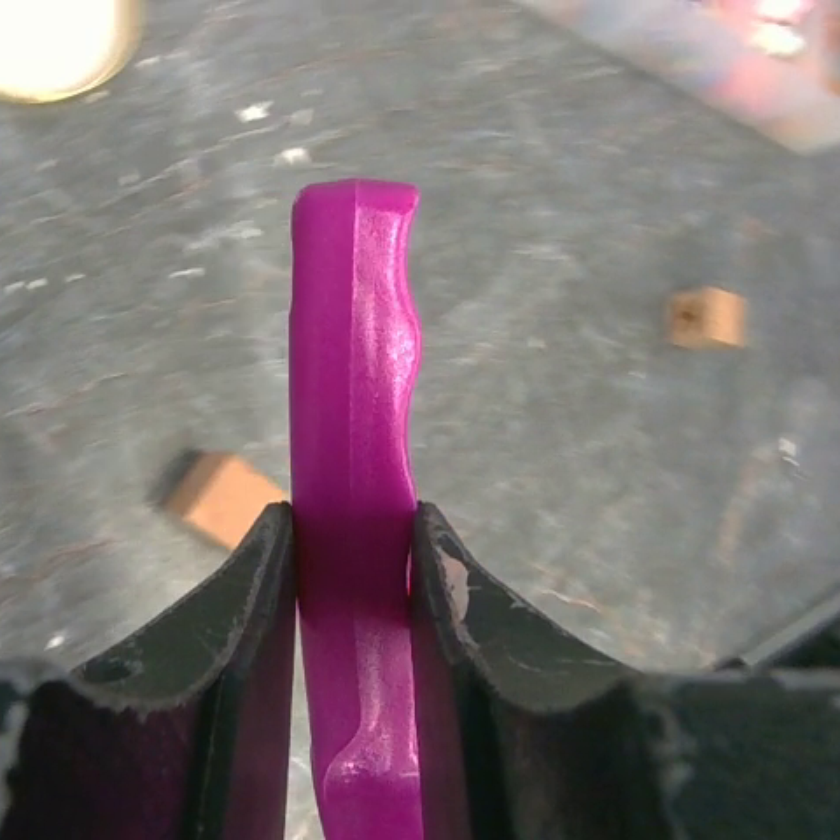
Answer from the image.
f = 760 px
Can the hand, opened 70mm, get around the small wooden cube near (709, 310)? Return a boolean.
True
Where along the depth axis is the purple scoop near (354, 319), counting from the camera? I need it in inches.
Approximately 5.0in.
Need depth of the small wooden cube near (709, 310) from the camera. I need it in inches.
About 17.1in from the camera.
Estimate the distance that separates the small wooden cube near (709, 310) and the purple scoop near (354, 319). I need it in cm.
About 37.0cm.
